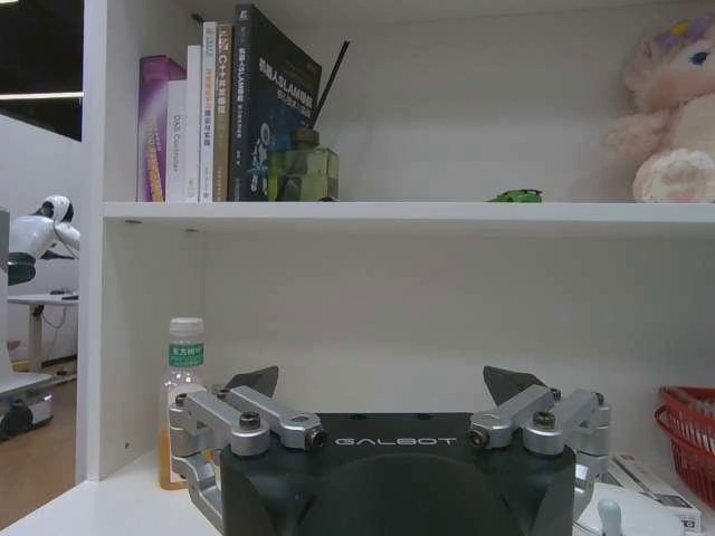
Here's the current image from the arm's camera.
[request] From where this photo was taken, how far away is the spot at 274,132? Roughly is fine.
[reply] 62 cm
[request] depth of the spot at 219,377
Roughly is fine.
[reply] 76 cm
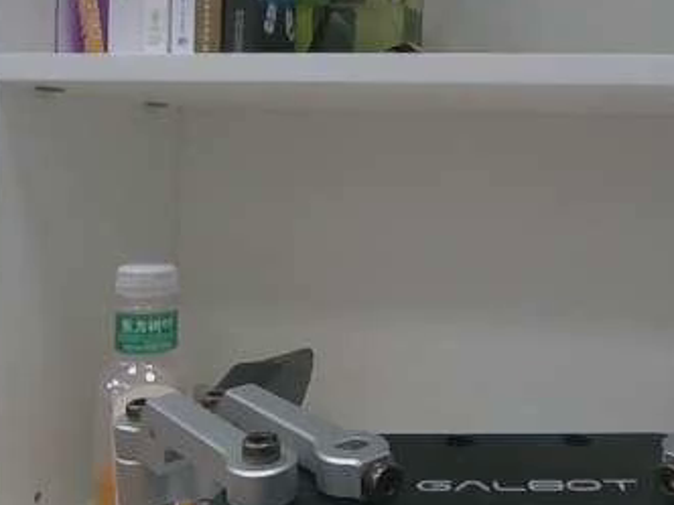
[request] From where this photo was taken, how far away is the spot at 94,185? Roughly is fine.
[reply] 67 cm
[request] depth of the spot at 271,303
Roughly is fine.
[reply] 77 cm
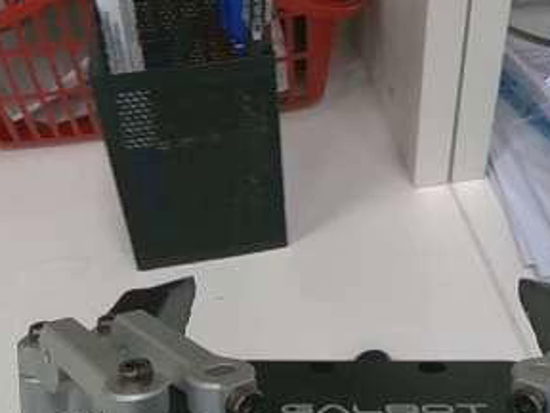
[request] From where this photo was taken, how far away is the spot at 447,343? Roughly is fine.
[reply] 32 cm
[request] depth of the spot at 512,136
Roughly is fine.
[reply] 38 cm
